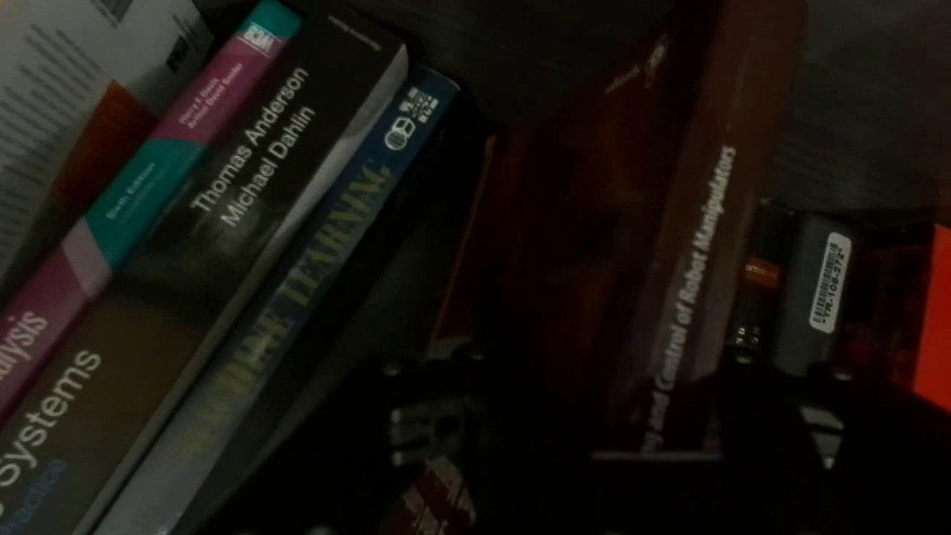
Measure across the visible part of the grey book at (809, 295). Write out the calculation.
Physical span ~ 2.8 cm
Opposite edges: (783, 290), (842, 302)
Apparent span = sqrt((842 - 783)**2 + (302 - 290)**2) = 60 px
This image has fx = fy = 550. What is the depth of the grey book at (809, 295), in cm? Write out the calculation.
Depth = focal length * physical span / apparent span = 550 * 2.8 / 60 = 25.7 cm
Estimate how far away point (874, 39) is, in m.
0.15
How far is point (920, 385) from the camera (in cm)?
21.1
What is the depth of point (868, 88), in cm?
16.6
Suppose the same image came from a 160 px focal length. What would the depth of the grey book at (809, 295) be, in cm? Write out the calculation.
Depth = focal length * physical span / apparent span = 160 * 2.8 / 60 = 7.5 cm
